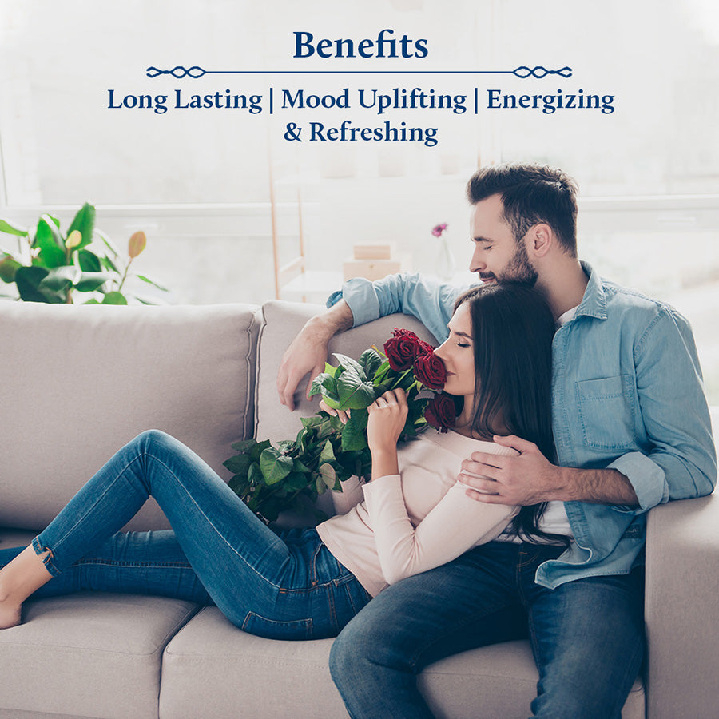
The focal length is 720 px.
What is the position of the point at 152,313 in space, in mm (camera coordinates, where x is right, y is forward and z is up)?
(-482, 1692, 107)

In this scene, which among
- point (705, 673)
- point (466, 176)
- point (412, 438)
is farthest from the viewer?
point (466, 176)

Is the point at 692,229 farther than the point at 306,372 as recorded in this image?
Yes

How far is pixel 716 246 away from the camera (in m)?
3.12

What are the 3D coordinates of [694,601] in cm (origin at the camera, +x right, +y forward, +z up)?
(52, 112, -38)

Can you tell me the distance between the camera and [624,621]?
1.14m

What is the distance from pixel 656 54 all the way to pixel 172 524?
2.76 m

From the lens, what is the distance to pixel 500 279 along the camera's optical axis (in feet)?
4.78

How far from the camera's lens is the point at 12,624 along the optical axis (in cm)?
130

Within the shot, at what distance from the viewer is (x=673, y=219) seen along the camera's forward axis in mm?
3039

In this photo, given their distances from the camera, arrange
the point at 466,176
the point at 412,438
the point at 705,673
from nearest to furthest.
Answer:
the point at 705,673 < the point at 412,438 < the point at 466,176

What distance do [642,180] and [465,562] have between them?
2.40 m

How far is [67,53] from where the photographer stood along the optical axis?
336 centimetres

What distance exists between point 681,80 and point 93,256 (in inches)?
96.0

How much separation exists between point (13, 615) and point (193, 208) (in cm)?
235

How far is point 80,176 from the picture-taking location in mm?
3508

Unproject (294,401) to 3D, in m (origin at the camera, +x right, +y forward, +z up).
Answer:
(-0.14, 1.56, -0.09)

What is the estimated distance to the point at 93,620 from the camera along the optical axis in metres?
1.31

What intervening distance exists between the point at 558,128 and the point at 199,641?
2.63 metres

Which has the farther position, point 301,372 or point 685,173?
point 685,173

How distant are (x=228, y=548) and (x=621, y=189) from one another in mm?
2534

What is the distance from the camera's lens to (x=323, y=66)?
315 cm

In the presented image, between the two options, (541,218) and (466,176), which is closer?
(541,218)
